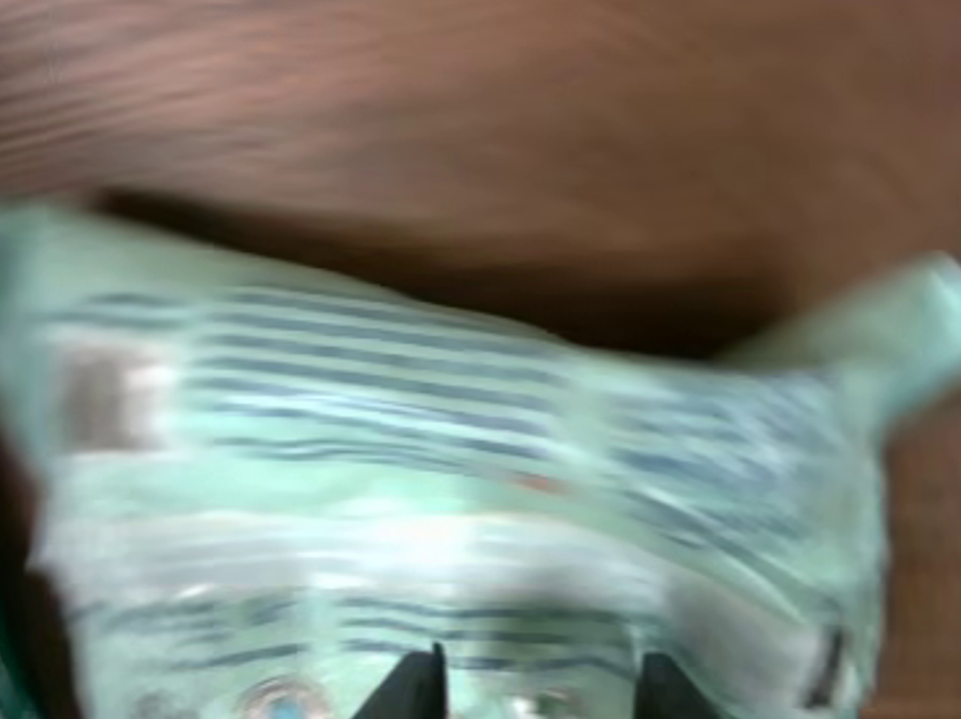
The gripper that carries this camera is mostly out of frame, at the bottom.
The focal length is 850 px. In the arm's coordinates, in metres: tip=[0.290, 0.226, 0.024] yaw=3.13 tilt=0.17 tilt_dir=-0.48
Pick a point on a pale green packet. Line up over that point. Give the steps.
Pale green packet: at (365, 478)
Spot straight below the gripper: (552, 631)
Offset right in the image ≈ -0.023 m
Offset up in the image ≈ 0.019 m
Image right, in the arm's axes = (cos(yaw), sin(yaw)) = (cos(3.13), sin(3.13)) = (-1.000, 0.012)
Image up, in the arm's axes = (-sin(yaw), cos(yaw)) = (-0.012, -1.000)
Move = offset right × image right + offset up × image up = -0.023 × (-1.000, 0.012) + 0.019 × (-0.012, -1.000) = (0.023, -0.019) m
Goal = tip + move = (0.290, 0.226) + (0.023, -0.019) = (0.313, 0.207) m
Length of the move = √(0.023² + (-0.019)²) = 0.030 m
Lined up before moving (within 0.02 m)? 0.030 ≥ 0.02, so no
